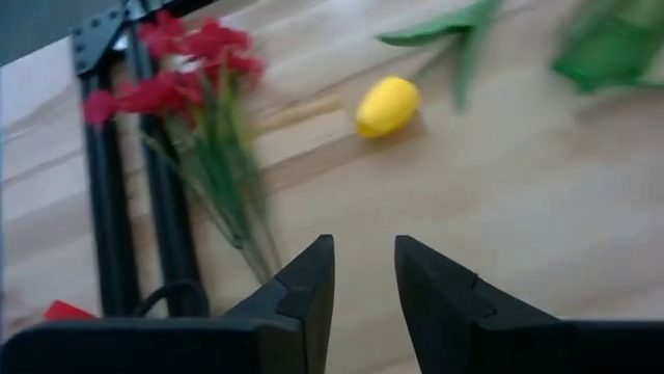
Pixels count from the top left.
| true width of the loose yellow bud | 4.9 centimeters |
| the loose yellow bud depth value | 22.6 centimeters |
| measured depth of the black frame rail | 25.9 centimeters |
